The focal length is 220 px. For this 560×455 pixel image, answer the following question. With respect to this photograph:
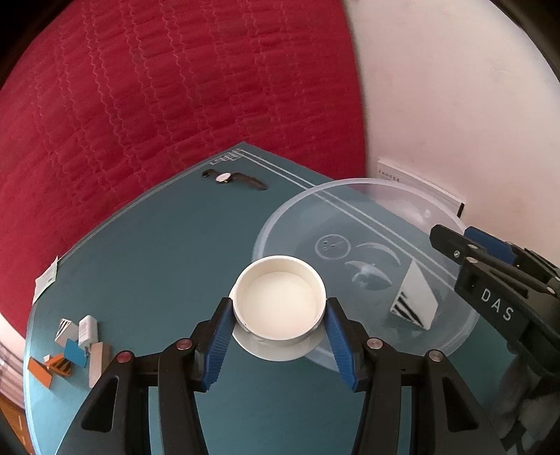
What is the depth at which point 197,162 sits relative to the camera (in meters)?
0.505

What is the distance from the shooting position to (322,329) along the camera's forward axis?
4.46 inches

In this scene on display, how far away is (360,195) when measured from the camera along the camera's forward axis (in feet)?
0.842

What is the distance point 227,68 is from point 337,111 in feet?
1.306

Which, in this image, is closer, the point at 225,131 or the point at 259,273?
the point at 259,273

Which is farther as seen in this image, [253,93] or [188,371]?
[253,93]

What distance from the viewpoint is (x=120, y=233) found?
1.159ft

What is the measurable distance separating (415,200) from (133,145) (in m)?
0.581

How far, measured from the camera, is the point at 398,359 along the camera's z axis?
65 millimetres

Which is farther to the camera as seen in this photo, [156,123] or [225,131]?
[225,131]

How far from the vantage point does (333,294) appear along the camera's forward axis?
0.190 m

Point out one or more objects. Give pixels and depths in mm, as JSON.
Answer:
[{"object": "white cup", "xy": [280, 303], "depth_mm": 118}]

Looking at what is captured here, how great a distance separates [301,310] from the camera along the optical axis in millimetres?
114

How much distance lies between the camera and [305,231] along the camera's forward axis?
0.244 meters

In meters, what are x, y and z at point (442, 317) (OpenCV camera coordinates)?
(0.143, 0.064, 0.146)

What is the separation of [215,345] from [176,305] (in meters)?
0.160

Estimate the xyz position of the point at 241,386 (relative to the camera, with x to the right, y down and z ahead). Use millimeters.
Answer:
(-32, 113, 145)

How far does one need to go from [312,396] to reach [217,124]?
579mm
